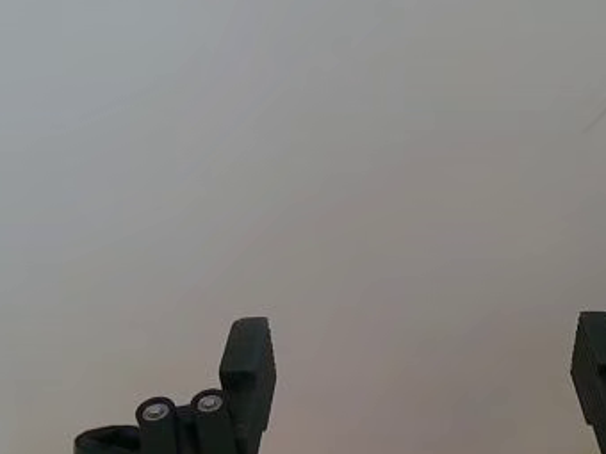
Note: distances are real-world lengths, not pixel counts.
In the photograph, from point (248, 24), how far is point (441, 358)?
0.992ft

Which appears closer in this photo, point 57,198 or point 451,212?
point 57,198

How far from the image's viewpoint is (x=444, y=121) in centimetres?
55.7

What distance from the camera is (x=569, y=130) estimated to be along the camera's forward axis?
1.910 feet

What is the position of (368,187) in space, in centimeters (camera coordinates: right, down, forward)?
(5.2, -3.0, 54.8)

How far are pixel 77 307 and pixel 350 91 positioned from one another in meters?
0.248

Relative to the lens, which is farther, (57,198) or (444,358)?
(444,358)

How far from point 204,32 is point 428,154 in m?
0.189

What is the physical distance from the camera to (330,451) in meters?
0.552

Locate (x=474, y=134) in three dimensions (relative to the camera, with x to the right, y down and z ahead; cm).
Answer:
(14.0, -7.6, 56.4)

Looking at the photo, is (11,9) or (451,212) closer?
(11,9)

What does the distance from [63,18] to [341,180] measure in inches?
8.44

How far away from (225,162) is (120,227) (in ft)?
0.278

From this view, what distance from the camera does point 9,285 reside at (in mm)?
488

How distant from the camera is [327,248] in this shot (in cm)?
54.5

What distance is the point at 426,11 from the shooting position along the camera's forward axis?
544 millimetres

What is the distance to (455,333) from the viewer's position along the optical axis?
579mm

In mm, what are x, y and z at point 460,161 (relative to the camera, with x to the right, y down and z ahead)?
(128, -54, 564)

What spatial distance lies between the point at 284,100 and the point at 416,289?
182 mm

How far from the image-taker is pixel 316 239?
0.543 metres

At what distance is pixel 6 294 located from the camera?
0.487 m
